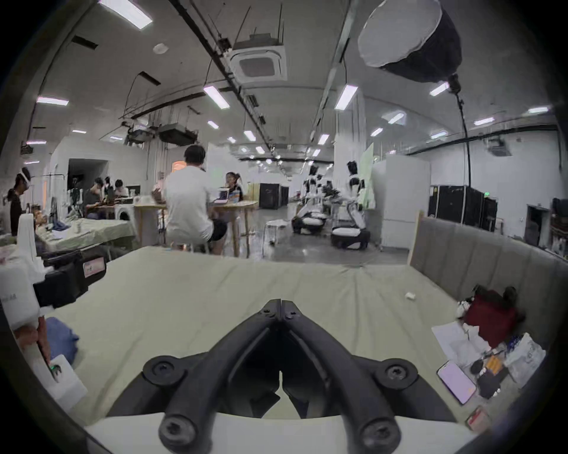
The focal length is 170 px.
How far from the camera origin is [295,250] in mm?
2705

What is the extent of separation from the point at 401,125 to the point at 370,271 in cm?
820.3

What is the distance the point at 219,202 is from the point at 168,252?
39.49 inches

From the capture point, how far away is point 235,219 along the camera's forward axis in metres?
1.803

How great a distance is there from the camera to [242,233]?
3.101 m

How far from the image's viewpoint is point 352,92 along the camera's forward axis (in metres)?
2.811

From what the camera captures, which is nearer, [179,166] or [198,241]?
[198,241]

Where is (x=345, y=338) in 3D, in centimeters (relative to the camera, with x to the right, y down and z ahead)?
(18.5, 33.7, 41.5)

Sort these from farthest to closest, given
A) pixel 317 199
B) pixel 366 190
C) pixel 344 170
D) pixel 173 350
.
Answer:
pixel 344 170 > pixel 317 199 > pixel 366 190 > pixel 173 350

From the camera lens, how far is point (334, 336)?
0.432 metres

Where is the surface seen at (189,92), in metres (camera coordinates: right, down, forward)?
(-3.173, -4.534, 3.849)

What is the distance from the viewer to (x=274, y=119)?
7161 mm

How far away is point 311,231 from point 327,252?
106.9 centimetres

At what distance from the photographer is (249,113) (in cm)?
466.2

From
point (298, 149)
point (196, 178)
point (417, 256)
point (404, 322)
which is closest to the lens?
point (404, 322)

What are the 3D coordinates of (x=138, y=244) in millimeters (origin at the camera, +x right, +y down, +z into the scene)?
(-1886, 229, 1645)

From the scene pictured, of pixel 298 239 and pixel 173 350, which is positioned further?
pixel 298 239

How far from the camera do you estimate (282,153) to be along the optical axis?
8.151 metres

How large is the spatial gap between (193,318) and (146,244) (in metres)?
2.421

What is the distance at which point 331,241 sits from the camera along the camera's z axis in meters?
3.025

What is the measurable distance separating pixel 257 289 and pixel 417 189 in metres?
3.212

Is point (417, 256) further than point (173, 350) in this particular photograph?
Yes

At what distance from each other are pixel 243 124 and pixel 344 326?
8753 mm
